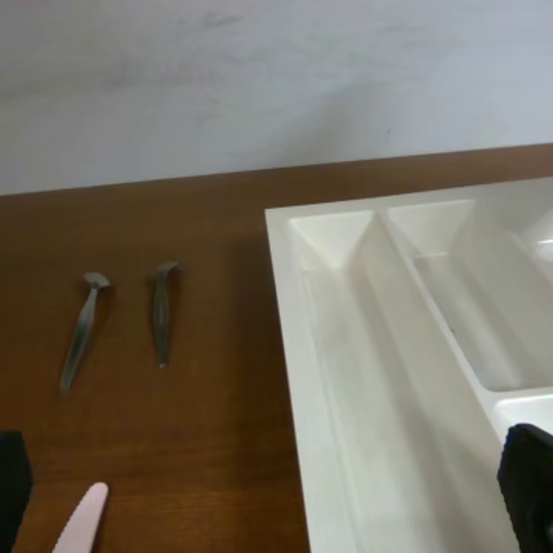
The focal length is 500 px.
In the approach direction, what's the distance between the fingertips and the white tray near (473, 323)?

about 23.9 centimeters

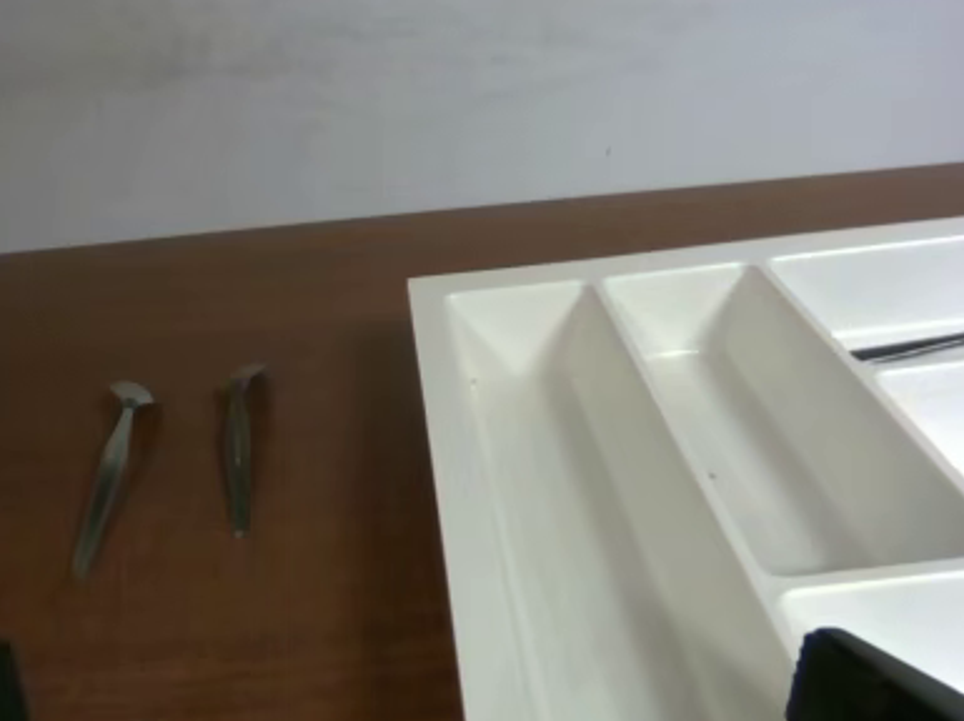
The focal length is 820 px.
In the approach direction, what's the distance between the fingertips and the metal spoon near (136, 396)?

about 31.5 centimeters

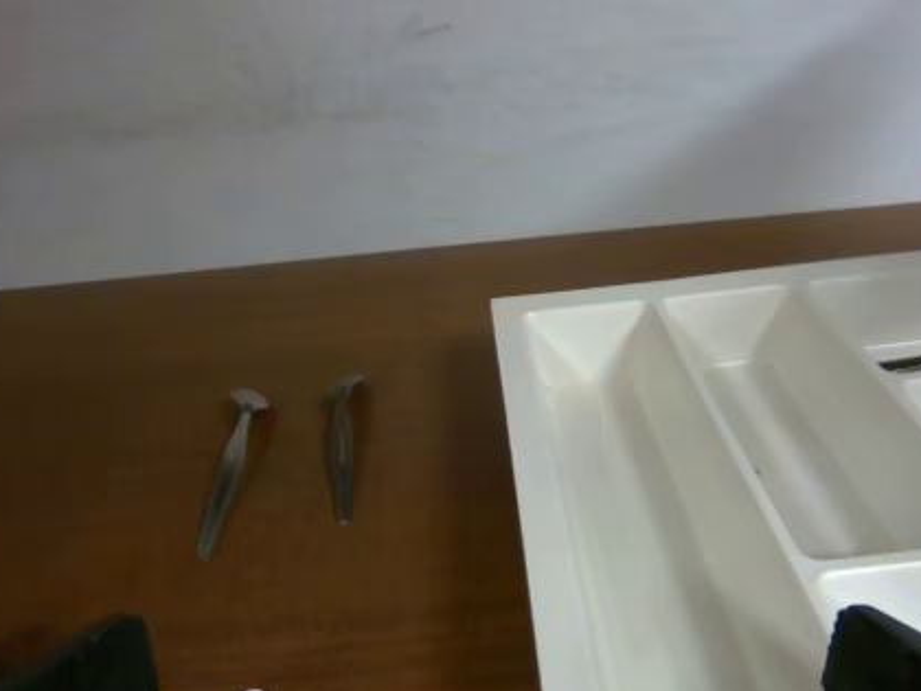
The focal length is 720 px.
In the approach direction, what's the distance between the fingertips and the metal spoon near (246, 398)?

about 32.1 centimeters

